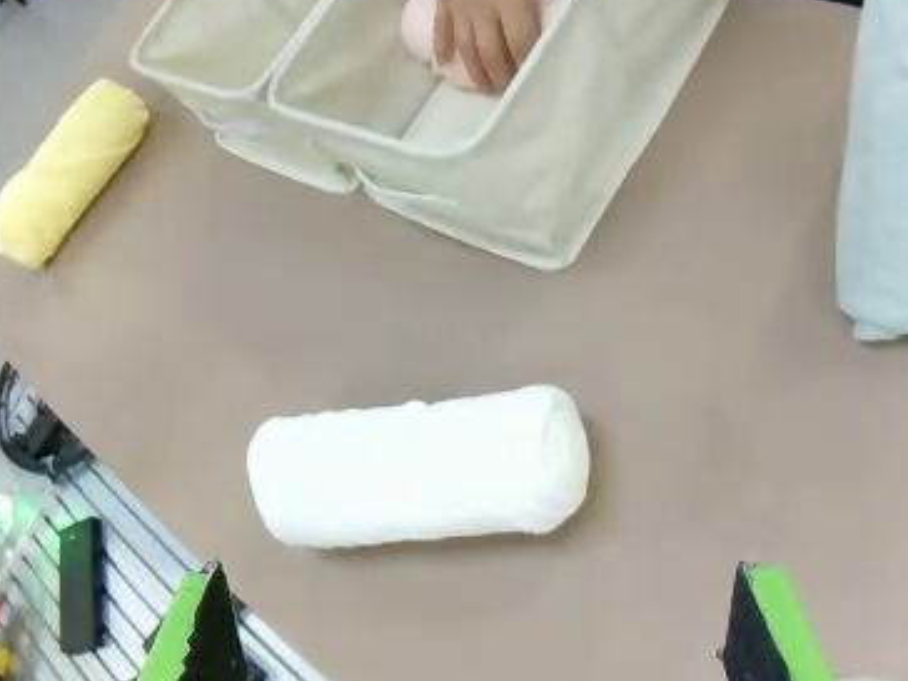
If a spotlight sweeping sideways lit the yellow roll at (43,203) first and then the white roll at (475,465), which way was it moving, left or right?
right
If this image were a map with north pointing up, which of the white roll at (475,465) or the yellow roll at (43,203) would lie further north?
the yellow roll
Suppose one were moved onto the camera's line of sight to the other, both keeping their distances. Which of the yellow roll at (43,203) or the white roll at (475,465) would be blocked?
the yellow roll
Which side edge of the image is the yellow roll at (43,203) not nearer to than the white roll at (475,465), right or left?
right
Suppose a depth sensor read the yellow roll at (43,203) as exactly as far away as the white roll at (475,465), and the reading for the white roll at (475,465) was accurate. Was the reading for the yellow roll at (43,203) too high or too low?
too low
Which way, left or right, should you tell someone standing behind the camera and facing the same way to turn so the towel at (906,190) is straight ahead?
right
